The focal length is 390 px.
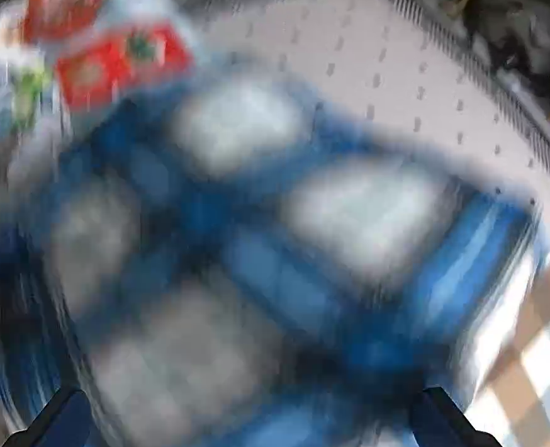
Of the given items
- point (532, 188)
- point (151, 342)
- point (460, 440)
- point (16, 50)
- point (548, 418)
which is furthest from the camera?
point (532, 188)

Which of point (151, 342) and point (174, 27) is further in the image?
point (174, 27)

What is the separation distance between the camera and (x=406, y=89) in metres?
0.953

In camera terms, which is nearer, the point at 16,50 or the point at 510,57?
the point at 16,50

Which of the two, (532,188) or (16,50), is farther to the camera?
(532,188)

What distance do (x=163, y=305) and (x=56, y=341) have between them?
5.1 centimetres

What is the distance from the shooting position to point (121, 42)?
1.778 ft

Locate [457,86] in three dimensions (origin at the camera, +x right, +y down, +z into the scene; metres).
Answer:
(0.529, -0.411, 1.001)

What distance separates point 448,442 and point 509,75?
1.381 m

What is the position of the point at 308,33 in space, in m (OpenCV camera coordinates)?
(0.097, -0.525, 0.978)

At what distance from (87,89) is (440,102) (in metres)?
0.863

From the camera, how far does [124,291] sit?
147 millimetres

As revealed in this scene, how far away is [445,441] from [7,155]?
57.0cm

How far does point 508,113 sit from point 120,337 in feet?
4.062

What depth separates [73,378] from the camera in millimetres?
131

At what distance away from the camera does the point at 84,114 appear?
48.0 cm

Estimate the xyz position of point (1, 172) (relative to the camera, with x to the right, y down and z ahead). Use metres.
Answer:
(-0.367, -0.082, 0.433)

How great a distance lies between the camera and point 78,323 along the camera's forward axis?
0.466 ft

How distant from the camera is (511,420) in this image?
331 mm

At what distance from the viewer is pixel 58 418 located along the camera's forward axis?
0.271ft

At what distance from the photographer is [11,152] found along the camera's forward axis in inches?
17.57

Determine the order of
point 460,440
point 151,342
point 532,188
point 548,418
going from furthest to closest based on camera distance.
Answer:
point 532,188
point 548,418
point 151,342
point 460,440

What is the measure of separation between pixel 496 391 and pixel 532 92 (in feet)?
3.845
